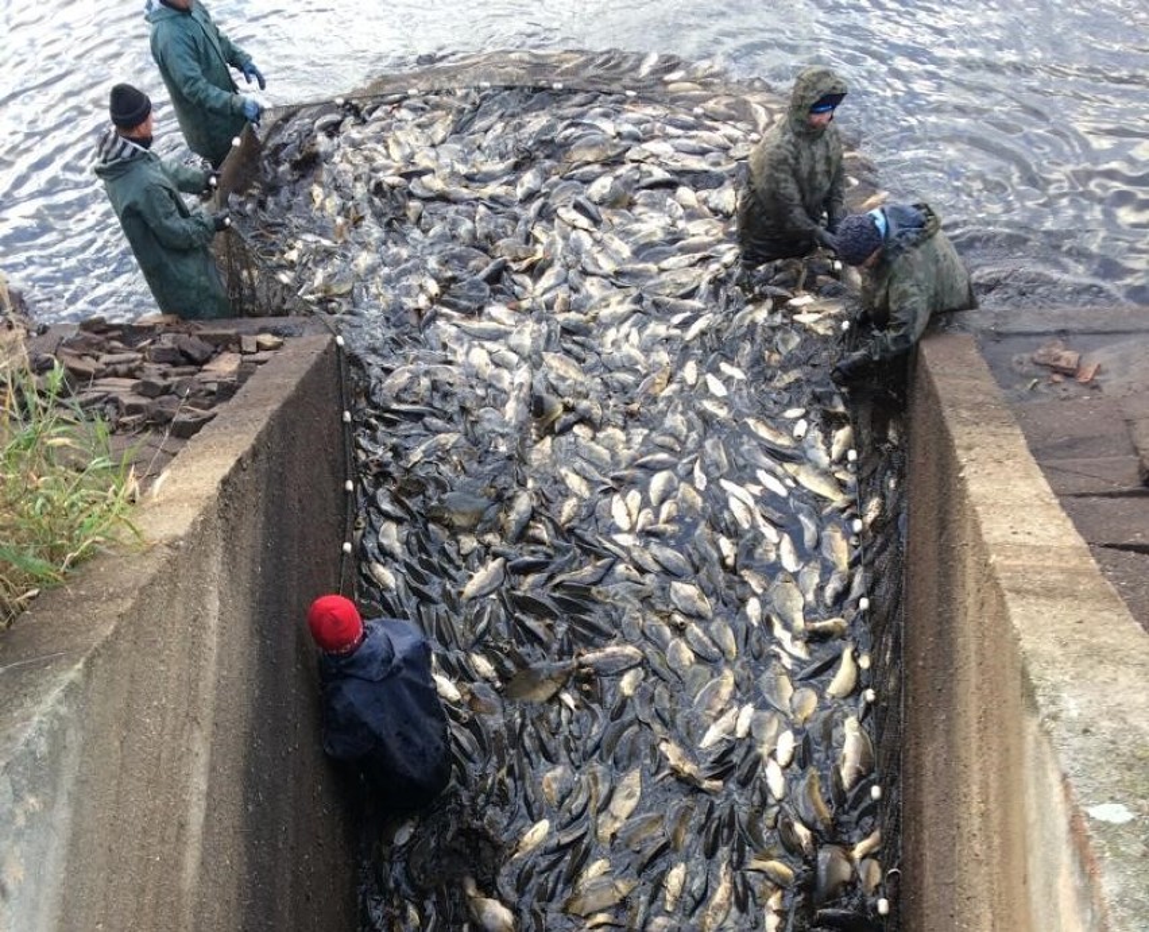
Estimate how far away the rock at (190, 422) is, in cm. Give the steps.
Edges: (178, 438), (208, 410)
Actual size ≈ 21.8 cm
Apparent size = sqrt((208 - 178)^2 + (438 - 410)^2) = 41 px
Focal length ≈ 1070 px
Depth = focal length * actual size / apparent size = 1070 * 21.8 / 41 = 568.9 cm
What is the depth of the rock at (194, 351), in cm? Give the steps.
Edges: (175, 337), (211, 359)
Actual size ≈ 26.2 cm
Apparent size = sqrt((211 - 175)^2 + (359 - 337)^2) = 42 px
Depth = focal length * actual size / apparent size = 1070 * 26.2 / 42 = 667.5 cm
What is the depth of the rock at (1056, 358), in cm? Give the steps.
Edges: (1035, 351), (1078, 370)
Actual size ≈ 26.2 cm
Apparent size = sqrt((1078 - 1035)^2 + (370 - 351)^2) = 47 px
Depth = focal length * actual size / apparent size = 1070 * 26.2 / 47 = 596.5 cm
